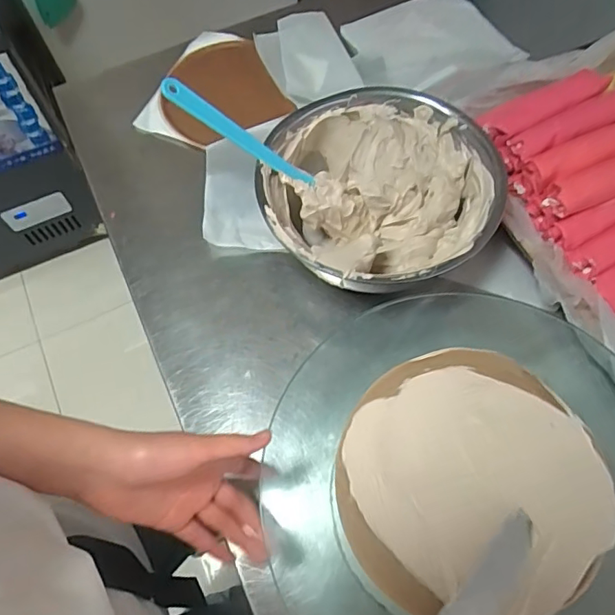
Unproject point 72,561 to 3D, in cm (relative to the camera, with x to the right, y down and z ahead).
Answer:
(-13.1, 14.2, 29.4)

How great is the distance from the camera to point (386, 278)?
46.4 centimetres

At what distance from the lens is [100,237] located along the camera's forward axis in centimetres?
144.1

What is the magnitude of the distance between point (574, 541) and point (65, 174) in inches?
48.03

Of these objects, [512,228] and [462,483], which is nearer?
[462,483]

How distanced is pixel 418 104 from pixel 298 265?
0.211 metres

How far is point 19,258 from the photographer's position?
1.403 meters

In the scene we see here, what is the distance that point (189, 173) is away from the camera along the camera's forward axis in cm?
63.4

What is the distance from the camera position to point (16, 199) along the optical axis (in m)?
1.222

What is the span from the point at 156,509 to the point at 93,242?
1238 millimetres

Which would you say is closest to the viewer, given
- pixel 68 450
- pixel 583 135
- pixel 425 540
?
pixel 68 450

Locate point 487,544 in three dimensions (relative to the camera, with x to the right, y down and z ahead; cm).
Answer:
(12.4, 16.4, 36.3)

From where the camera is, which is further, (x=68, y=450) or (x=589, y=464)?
(x=589, y=464)

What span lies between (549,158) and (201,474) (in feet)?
1.509

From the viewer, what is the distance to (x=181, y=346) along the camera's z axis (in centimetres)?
54.1

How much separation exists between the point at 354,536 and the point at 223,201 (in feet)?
1.284

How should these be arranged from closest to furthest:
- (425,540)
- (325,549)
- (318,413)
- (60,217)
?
(425,540), (325,549), (318,413), (60,217)

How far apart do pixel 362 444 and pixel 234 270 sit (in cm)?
26.7

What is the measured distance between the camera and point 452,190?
54.7cm

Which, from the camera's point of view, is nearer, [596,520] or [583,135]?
[596,520]

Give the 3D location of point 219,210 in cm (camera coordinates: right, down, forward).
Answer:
(-10.1, -11.2, 60.7)

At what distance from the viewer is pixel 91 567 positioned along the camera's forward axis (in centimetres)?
29.7

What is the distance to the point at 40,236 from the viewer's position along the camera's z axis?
1.356 metres
